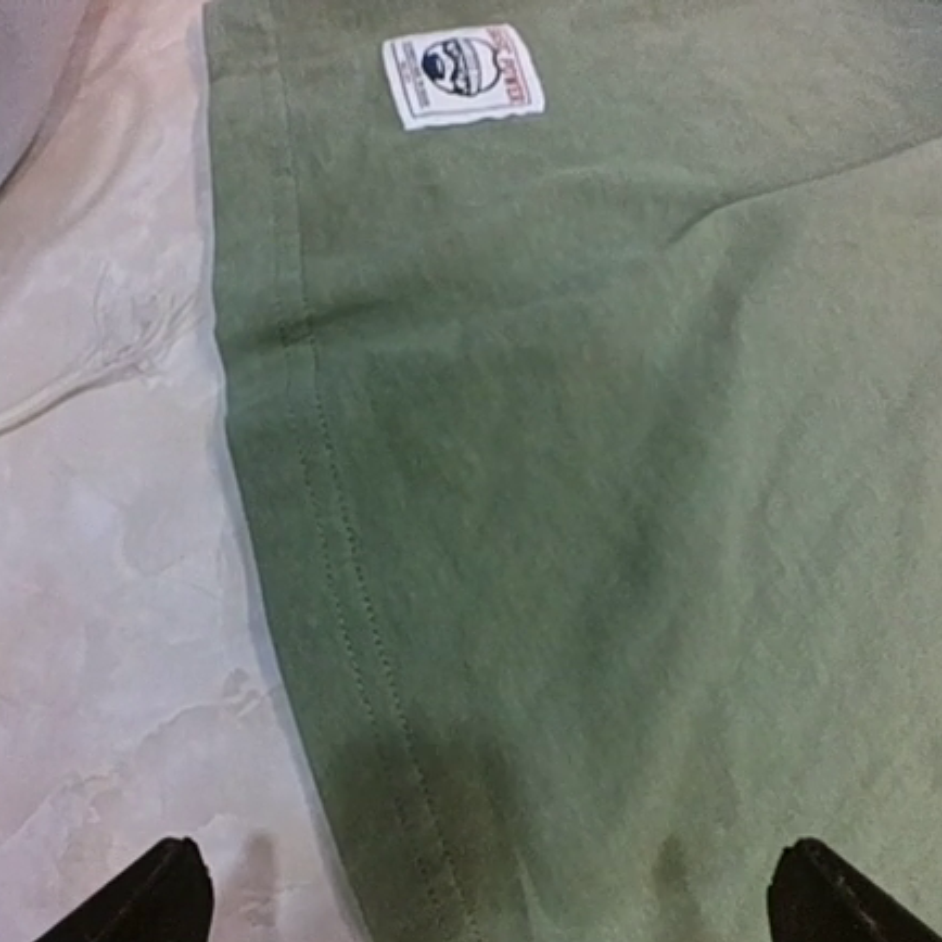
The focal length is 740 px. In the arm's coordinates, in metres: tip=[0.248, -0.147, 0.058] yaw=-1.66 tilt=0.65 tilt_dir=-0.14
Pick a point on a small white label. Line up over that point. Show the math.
Small white label: pixel (452, 77)
Going straight down, the gripper lands at: (479, 816)
Offset right in the picture ≈ -0.009 m
Offset up in the picture ≈ 0.194 m
Picture right, in the arm's axes = (cos(yaw), sin(yaw)) = (cos(-1.66), sin(-1.66)) = (-0.089, -0.996)
Picture up, in the arm's axes = (-sin(yaw), cos(yaw)) = (0.996, -0.089)
Move = offset right × picture right + offset up × picture up = -0.009 × (-0.089, -0.996) + 0.194 × (0.996, -0.089) = (0.194, -0.008) m
New position = tip + move = (0.248, -0.147) + (0.194, -0.008) = (0.442, -0.155) m
Distance to move = √(0.194² + (-0.008)²) = 0.194 m
Already lined up (within 0.02 m)? 0.194 ≥ 0.02, so no
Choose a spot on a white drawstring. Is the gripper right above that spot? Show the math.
White drawstring: pixel (105, 363)
Going straight down, the gripper lands at: (479, 816)
Offset right in the picture ≈ -0.096 m
Offset up in the picture ≈ 0.104 m
Picture right, in the arm's axes = (cos(yaw), sin(yaw)) = (cos(-1.66), sin(-1.66)) = (-0.089, -0.996)
Picture up, in the arm's axes = (-sin(yaw), cos(yaw)) = (0.996, -0.089)
Move = offset right × picture right + offset up × picture up = -0.096 × (-0.089, -0.996) + 0.104 × (0.996, -0.089) = (0.112, 0.086) m
New position = tip + move = (0.248, -0.147) + (0.112, 0.086) = (0.360, -0.061) m
Distance to move = √(0.112² + 0.086²) = 0.141 m
Lined up (within 0.02 m)? 0.141 ≥ 0.02, so no
